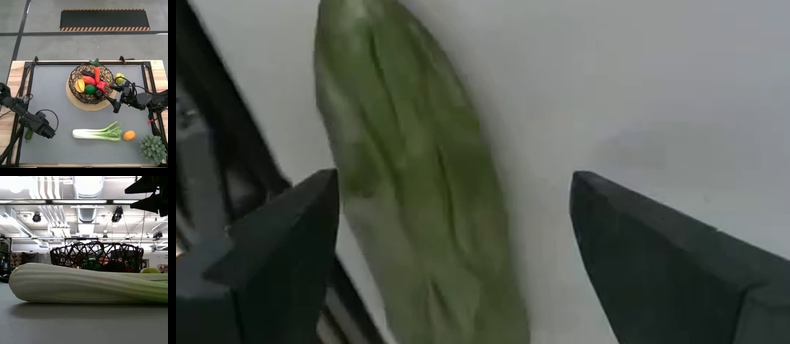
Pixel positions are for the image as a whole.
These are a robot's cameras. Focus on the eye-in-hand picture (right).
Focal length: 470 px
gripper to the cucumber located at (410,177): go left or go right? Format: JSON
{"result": "left"}
